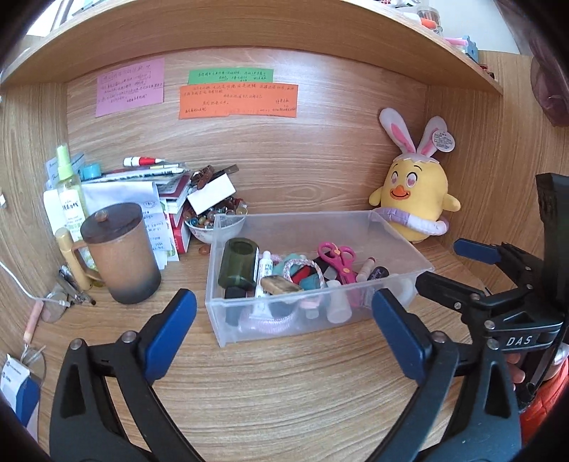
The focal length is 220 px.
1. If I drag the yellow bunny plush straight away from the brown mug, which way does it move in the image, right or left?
Right
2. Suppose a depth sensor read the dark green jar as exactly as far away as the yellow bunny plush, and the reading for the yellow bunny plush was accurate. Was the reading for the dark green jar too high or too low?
Too high
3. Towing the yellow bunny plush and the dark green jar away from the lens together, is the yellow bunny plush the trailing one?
No
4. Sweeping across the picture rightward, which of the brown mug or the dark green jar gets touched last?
The dark green jar
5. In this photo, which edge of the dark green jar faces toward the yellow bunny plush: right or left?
Right
